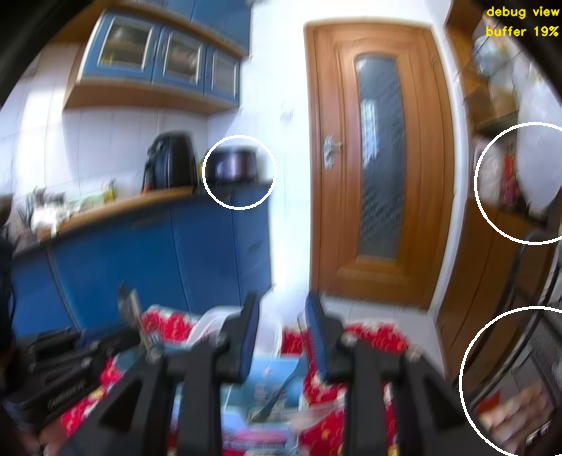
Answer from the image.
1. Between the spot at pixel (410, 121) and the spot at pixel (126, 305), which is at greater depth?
The spot at pixel (410, 121)
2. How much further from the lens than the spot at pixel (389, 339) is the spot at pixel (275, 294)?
120 cm
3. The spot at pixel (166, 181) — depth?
84 cm
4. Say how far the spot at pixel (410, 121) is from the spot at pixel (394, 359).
129 cm
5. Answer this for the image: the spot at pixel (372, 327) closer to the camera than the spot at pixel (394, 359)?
Nope
